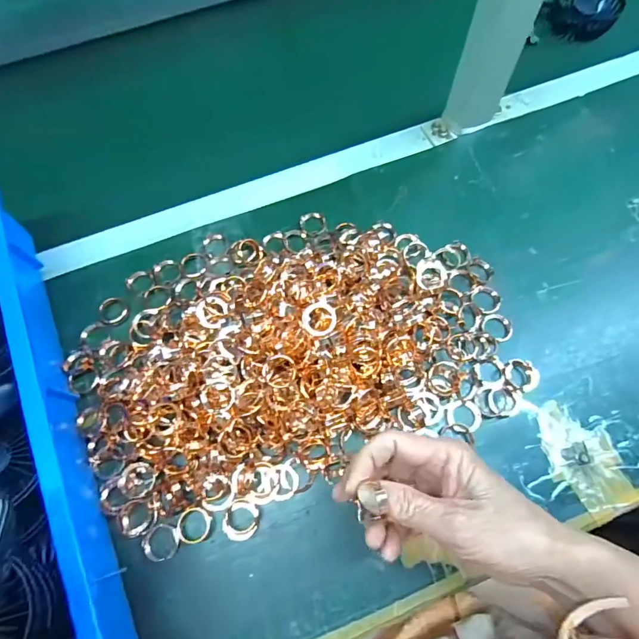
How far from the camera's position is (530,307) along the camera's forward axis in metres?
0.407

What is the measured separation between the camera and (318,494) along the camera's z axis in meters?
0.348

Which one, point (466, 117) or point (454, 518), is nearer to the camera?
point (454, 518)

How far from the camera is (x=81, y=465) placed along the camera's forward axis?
34.5 cm

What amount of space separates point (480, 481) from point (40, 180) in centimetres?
79.5

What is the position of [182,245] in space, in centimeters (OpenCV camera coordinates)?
(-14.5, -7.9, 43.9)

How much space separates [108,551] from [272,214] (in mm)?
346

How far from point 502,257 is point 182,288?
0.327m

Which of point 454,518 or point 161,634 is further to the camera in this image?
point 161,634

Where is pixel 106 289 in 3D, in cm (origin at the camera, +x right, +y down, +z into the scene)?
(-21.8, -3.1, 42.4)

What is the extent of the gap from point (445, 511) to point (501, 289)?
0.813 feet

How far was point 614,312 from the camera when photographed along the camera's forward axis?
1.332ft

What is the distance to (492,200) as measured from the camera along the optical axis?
0.446 metres

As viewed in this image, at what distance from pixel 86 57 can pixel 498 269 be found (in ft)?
2.546

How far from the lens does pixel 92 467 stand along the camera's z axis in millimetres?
352

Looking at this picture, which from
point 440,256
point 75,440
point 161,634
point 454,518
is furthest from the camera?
point 440,256

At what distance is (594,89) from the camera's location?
503mm

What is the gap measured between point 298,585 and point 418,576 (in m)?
0.094

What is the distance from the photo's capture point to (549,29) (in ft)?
1.941

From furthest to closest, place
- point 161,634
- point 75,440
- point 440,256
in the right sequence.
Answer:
1. point 440,256
2. point 75,440
3. point 161,634

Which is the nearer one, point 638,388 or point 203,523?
point 203,523

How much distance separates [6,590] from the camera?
0.277 metres

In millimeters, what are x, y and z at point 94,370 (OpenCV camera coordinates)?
(-209, 47, 385)
